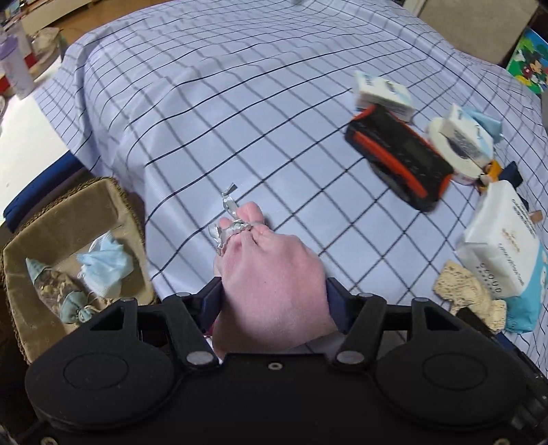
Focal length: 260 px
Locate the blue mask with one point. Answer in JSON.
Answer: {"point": [106, 267]}
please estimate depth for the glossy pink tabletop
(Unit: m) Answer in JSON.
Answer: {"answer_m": null}
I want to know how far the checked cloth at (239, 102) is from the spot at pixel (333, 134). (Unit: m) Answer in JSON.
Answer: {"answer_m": 0.107}
